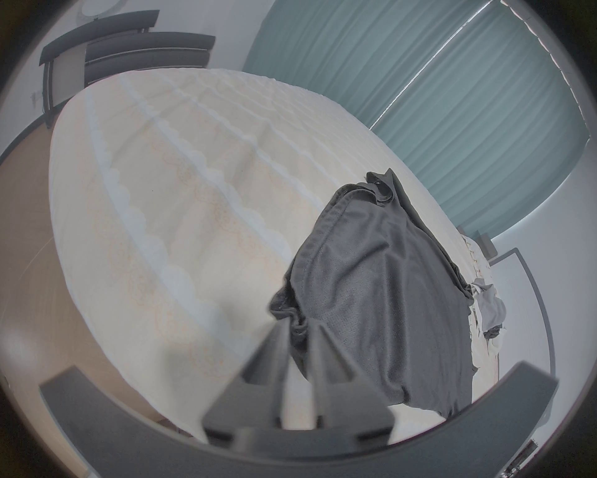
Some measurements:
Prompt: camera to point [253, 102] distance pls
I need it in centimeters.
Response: 26.3 cm

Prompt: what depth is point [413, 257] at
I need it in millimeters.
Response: 231 mm

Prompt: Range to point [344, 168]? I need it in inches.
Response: 10.7 in

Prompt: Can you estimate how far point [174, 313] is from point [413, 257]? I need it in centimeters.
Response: 30.5 cm

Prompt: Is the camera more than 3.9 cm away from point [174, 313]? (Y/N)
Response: Y

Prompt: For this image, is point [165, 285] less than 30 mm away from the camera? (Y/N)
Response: N

